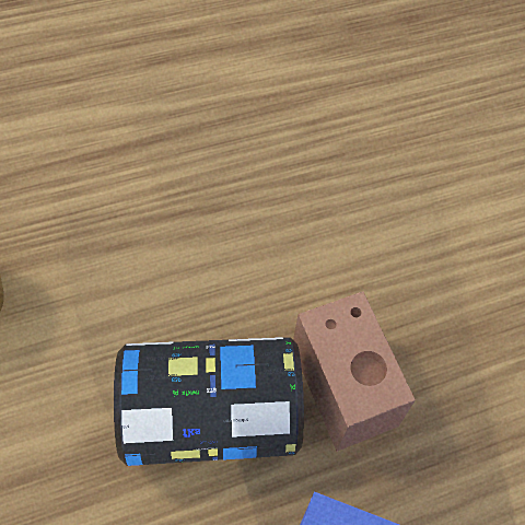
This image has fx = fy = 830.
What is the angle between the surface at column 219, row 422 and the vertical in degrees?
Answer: 51 deg
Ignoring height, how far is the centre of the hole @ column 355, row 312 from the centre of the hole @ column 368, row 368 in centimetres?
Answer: 3.8 centimetres
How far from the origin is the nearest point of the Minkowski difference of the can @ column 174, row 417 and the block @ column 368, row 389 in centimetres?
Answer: 0.6 centimetres
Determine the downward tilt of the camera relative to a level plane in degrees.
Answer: 63 deg
